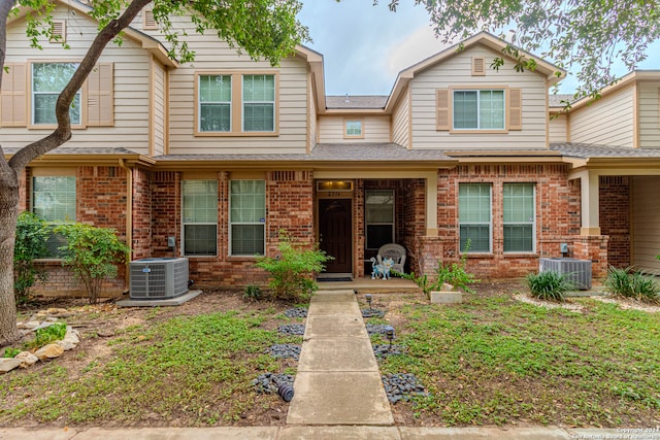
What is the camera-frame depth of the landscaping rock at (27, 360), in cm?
385.6
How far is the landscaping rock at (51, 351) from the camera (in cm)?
403.1
